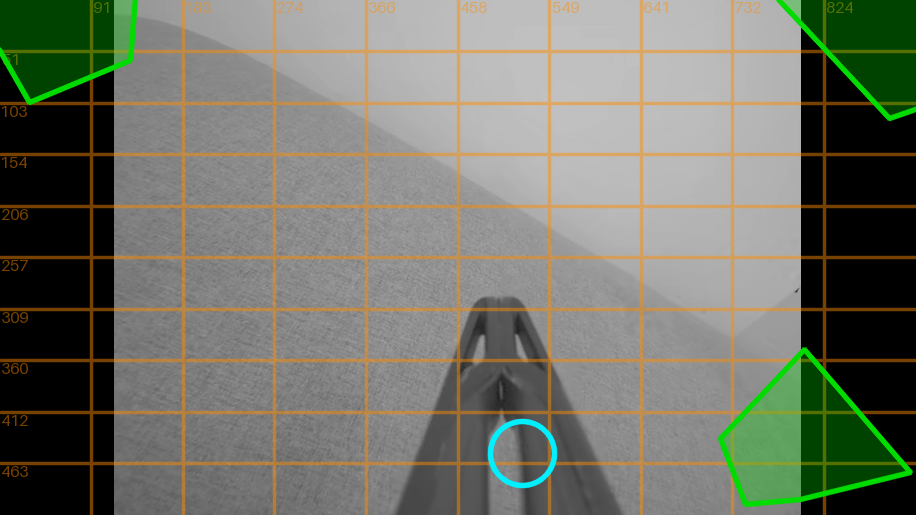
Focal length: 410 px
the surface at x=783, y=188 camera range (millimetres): 606
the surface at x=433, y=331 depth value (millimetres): 257
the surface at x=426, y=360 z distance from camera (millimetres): 240
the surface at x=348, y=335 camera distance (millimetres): 229
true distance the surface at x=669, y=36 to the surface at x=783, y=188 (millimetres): 323
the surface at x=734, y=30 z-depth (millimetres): 492
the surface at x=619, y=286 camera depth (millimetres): 448
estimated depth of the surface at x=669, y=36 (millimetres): 508
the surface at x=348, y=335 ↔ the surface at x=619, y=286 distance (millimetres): 324
